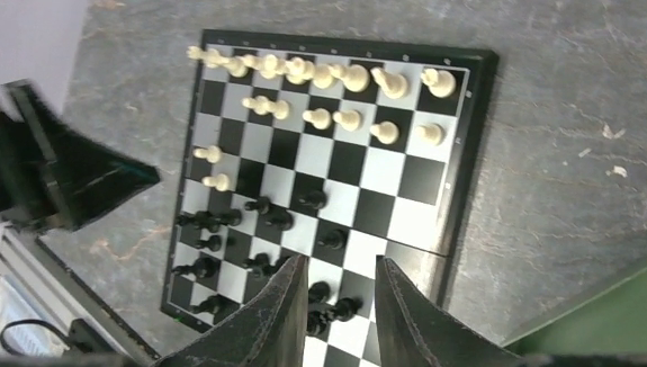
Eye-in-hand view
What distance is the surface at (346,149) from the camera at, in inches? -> 15.0
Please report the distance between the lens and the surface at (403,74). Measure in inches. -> 14.0
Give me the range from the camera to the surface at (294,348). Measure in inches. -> 4.2
